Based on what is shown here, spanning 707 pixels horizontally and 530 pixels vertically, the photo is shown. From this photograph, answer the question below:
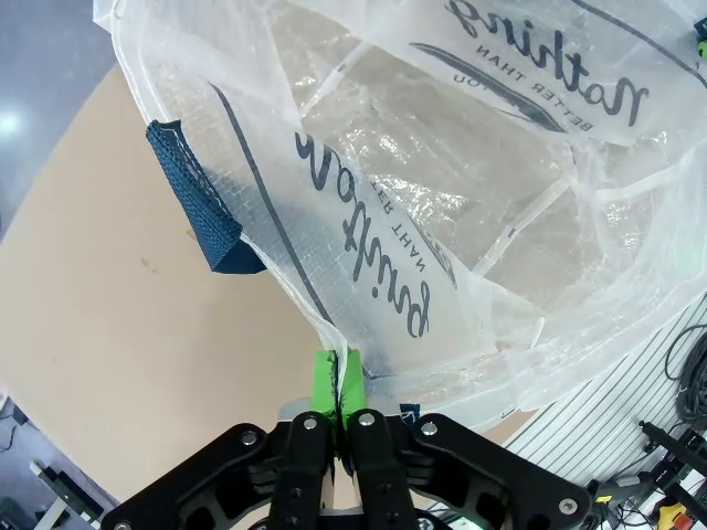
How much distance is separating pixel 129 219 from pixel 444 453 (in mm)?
376

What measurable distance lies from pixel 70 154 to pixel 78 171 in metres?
0.025

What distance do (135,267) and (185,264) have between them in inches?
2.25

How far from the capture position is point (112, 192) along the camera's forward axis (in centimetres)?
34.3

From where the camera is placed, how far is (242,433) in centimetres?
10.1

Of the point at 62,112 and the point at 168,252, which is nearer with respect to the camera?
the point at 168,252

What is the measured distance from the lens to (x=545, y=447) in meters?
0.330

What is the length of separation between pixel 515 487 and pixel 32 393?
56.3cm

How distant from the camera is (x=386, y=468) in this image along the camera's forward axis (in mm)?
86

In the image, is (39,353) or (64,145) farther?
(39,353)

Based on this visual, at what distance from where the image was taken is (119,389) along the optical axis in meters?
0.387

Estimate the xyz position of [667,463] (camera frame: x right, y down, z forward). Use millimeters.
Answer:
(336, 196, 313)

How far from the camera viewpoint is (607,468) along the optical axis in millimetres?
333

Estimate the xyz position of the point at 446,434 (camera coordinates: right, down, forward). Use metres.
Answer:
(0.023, 0.040, 0.100)

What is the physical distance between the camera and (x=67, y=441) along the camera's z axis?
1.303ft

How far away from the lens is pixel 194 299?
14.68 inches

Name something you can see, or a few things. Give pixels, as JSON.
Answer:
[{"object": "shopping bag", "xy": [442, 221]}]

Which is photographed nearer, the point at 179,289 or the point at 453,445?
the point at 453,445
